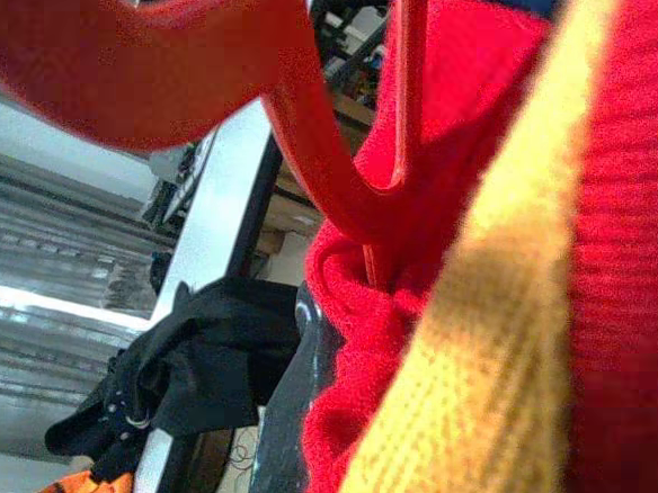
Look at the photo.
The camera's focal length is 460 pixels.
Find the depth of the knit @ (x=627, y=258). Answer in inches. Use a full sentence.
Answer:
In camera coordinates, the knit @ (x=627, y=258) has a depth of 1.9 inches.
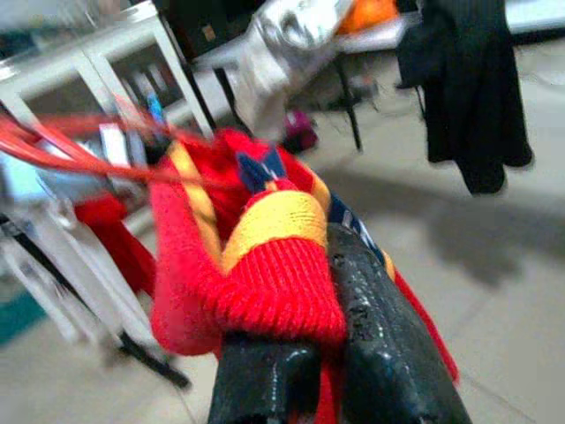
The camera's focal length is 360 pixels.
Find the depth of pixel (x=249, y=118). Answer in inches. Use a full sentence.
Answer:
In camera coordinates, pixel (x=249, y=118) has a depth of 38.4 inches.
